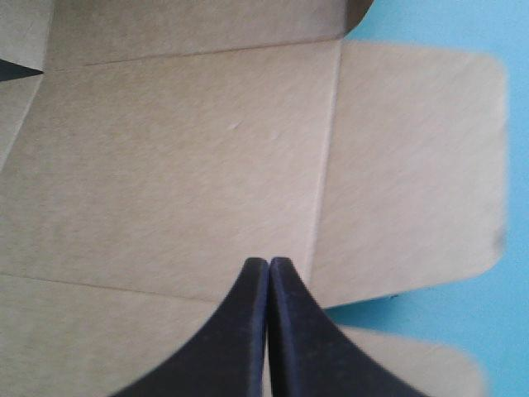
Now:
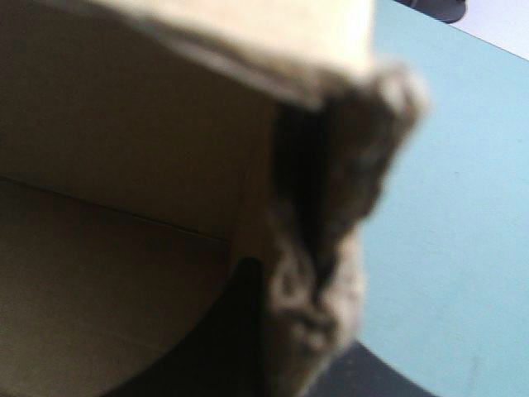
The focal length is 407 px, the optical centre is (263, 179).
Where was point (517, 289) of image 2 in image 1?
out of view
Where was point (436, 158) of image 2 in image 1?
out of view
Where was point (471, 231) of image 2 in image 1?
[508, 27]
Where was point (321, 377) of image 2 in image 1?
on the gripper
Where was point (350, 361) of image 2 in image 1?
on the gripper
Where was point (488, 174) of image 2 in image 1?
out of view
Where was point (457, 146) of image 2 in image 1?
out of view
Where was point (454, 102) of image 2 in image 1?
out of view
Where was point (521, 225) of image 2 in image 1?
out of view
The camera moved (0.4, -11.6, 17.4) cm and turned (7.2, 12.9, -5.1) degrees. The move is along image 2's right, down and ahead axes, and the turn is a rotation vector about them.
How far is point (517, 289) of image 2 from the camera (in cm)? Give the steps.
Same point in image 1: out of view, so can't triangulate
Depth: about 27.8 cm
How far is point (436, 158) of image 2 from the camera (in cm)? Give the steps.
Same point in image 1: out of view, so can't triangulate
Depth: about 33.2 cm
